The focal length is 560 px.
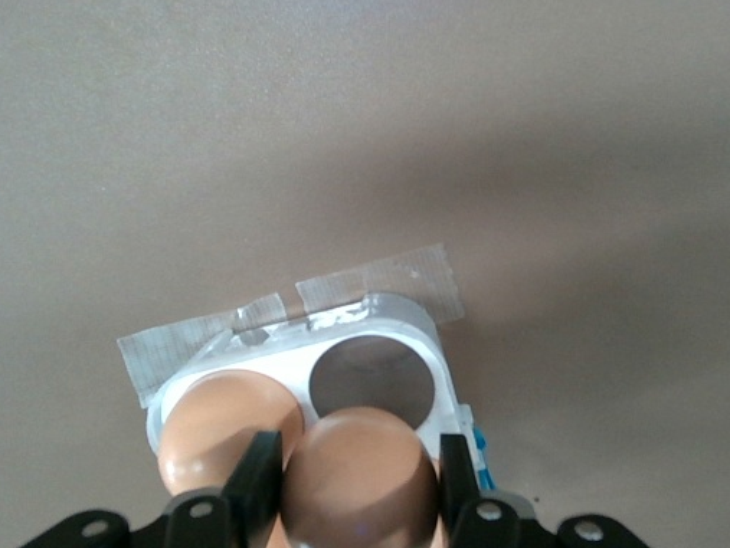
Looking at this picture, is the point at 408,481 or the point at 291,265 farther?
the point at 291,265

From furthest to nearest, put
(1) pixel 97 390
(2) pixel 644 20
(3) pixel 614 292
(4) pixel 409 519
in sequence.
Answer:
(1) pixel 97 390 → (3) pixel 614 292 → (2) pixel 644 20 → (4) pixel 409 519

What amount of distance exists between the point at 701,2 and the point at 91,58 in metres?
0.20

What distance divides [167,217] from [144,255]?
0.057 ft

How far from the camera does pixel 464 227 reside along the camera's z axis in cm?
20.0

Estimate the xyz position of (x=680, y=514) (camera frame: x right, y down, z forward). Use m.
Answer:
(0.131, 0.100, 0.225)

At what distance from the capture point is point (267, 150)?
0.20 meters

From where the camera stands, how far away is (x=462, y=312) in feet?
0.69

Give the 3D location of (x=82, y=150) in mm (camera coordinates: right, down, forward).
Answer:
(-100, -44, 202)

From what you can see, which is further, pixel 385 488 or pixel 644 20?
pixel 644 20

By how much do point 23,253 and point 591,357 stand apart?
21.7 centimetres

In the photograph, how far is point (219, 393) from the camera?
0.17 m

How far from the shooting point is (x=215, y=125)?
0.20m

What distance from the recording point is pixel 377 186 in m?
0.20

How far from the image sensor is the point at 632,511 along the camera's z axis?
8.90 inches

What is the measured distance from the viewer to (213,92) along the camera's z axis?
193 millimetres

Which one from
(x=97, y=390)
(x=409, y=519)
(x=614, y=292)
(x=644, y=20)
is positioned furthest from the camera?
(x=97, y=390)

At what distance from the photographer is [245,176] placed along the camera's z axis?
200mm

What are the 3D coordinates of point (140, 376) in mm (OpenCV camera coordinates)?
(-88, 40, 224)

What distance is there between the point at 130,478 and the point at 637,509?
211 mm

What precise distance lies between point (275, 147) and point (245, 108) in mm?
16

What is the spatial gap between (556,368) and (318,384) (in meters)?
0.09

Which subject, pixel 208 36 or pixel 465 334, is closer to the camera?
pixel 208 36
